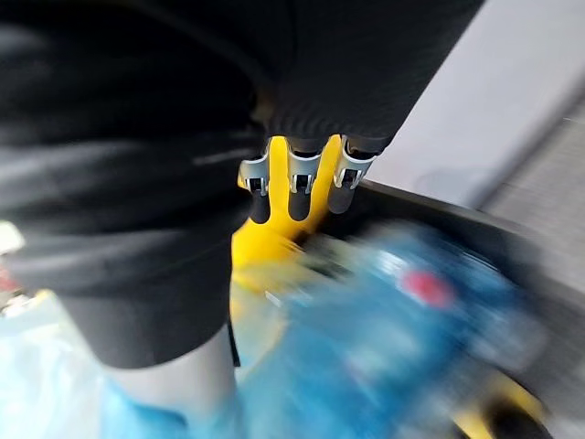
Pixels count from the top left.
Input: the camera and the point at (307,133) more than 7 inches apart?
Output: No
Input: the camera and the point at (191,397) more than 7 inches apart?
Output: No
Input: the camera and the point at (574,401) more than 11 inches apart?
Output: Yes
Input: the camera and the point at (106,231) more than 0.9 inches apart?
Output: Yes
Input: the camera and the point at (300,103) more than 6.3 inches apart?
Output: No
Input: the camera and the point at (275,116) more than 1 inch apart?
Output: Yes
